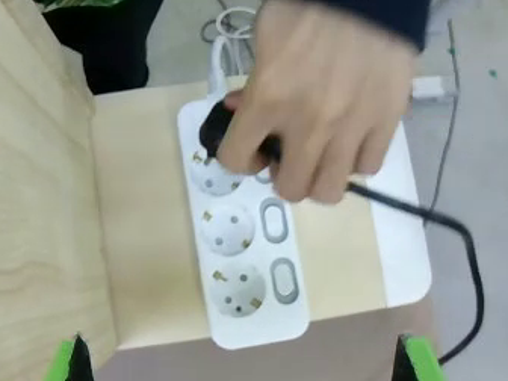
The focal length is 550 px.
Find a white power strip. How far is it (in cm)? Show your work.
Pixel: (250, 266)
Endpoints: (194, 228), (291, 212)
Apparent size = √((291 - 194)² + (228 - 212)²) = 98 px
Physical size ≈ 6.8 cm
Depth = focal length × physical size / apparent size = 550 × 6.8 / 98 = 38.2 cm
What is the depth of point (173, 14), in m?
1.427
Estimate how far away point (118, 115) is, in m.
0.424
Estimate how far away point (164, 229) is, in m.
0.414
